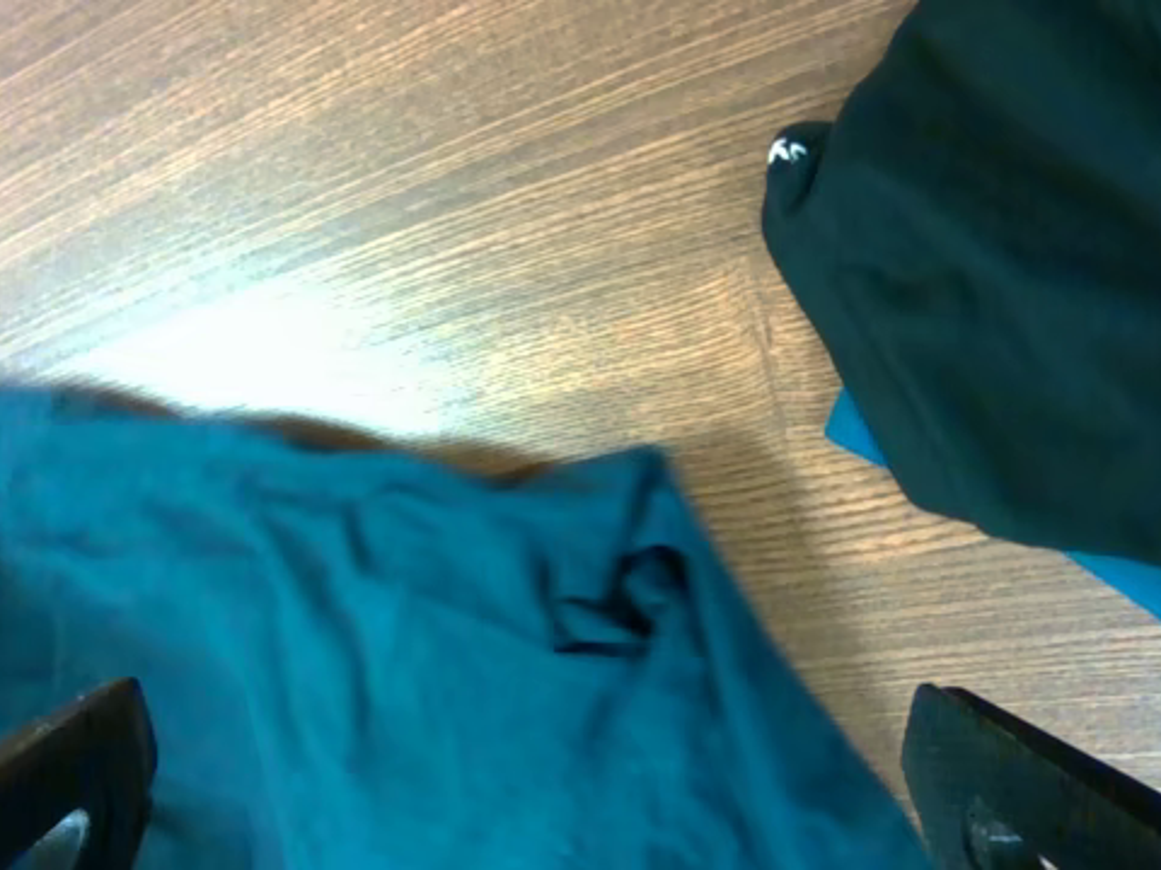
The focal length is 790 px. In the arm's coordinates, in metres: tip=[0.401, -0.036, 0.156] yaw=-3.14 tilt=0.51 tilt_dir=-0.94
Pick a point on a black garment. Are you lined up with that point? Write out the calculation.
Black garment: pixel (1089, 242)
Going straight down, the gripper lands at: (711, 532)
Error right in the image ≈ 0.094 m
Error up in the image ≈ 0.081 m
Image right, in the arm's axes = (cos(yaw), sin(yaw)) = (cos(-3.14), sin(-3.14)) = (-1.000, -0.002)
Image up, in the arm's axes = (-sin(yaw), cos(yaw)) = (0.002, -1.000)
Move = error right · image right + error up · image up = 0.094 · (-1.000, -0.002) + 0.081 · (0.002, -1.000) = (-0.094, -0.081) m
Target = tip + move = (0.401, -0.036) + (-0.094, -0.081) = (0.307, -0.117) m
Length of the move = √((-0.094)² + (-0.081)²) = 0.124 m
Lined up (within 0.02 m)? 0.124 ≥ 0.02, so no
